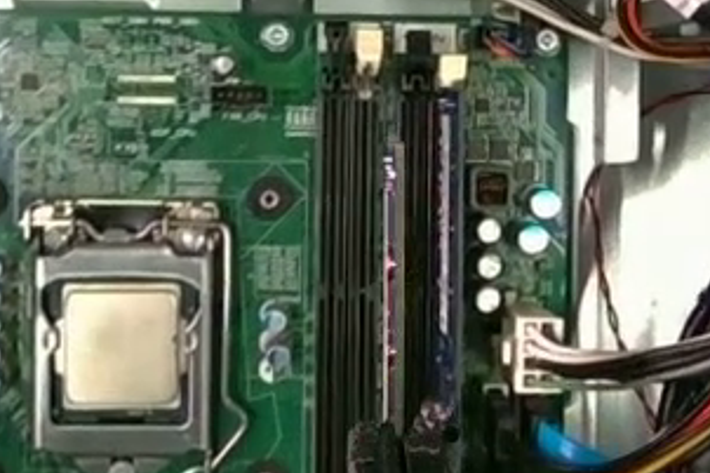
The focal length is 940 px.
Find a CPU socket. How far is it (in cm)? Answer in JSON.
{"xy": [135, 274], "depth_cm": 24.1}
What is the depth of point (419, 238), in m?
0.241
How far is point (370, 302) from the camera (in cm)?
24.5
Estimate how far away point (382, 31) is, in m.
0.241
